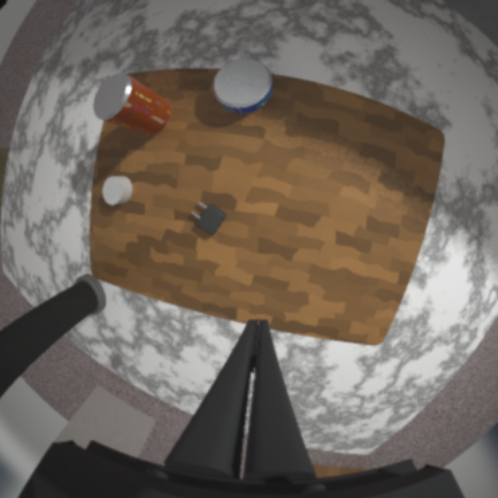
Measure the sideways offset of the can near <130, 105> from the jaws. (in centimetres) Compared with the fingertips, the can near <130, 105> sits off to the side by 16.9 centimeters left.
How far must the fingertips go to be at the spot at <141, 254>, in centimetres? Right now, the spot at <141, 254> is 34.1 centimeters from the gripper tips.
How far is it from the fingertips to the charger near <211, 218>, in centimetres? The distance from the fingertips to the charger near <211, 218> is 24.6 centimeters.
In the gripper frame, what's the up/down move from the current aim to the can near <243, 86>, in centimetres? The up/down offset of the can near <243, 86> from the tool axis, in the end effector's frame, is 22.6 centimeters up.
